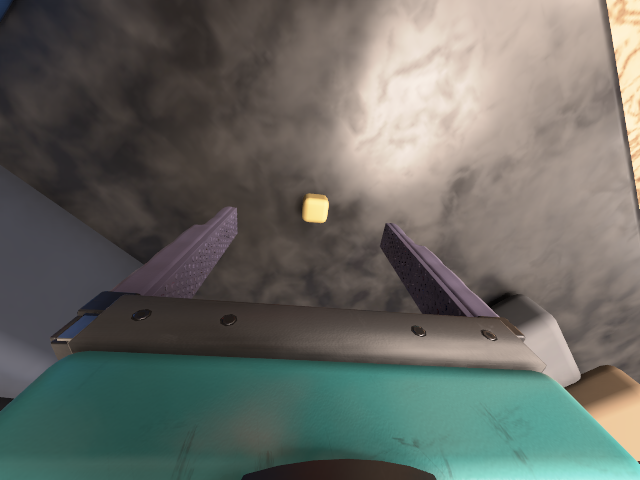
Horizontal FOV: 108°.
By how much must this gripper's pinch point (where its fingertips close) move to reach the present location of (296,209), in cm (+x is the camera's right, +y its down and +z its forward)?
(-1.9, -2.3, 5.0)

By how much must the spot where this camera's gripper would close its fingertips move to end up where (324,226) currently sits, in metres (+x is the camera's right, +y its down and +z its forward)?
(0.012, -0.005, 0.061)

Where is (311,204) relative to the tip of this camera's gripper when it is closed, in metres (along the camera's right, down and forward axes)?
(-0.001, -0.024, 0.022)

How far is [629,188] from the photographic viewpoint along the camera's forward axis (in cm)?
27.3

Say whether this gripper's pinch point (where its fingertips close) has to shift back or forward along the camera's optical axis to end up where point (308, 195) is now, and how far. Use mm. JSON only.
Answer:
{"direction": "forward", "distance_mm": 30}

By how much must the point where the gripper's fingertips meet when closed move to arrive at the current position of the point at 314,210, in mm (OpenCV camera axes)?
(2, -19, 25)

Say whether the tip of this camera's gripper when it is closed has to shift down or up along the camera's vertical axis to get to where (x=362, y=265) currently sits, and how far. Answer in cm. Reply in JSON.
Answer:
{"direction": "down", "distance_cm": 4.3}

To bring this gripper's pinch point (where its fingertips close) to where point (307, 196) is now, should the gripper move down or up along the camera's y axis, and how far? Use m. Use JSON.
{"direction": "up", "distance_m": 0.033}

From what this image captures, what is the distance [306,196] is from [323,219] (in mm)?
29

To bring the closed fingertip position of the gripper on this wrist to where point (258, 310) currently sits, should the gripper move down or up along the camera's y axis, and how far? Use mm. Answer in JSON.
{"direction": "down", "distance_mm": 33}

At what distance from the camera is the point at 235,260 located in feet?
0.922

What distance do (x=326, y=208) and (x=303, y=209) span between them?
0.90 inches

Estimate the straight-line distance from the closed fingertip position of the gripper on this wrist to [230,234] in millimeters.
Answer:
68

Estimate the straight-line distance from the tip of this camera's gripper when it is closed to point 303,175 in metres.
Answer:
0.066

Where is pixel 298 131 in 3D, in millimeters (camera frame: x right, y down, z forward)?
(-21, -103, 224)

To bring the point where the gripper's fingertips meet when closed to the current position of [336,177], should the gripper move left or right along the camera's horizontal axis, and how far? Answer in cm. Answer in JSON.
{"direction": "right", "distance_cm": 2.4}

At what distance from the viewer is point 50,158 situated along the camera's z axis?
220 mm

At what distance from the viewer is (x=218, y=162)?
0.231 meters

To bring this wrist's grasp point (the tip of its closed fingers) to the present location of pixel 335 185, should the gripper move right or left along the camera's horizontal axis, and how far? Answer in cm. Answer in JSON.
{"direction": "right", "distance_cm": 2.4}

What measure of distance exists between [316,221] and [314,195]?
0.088 feet
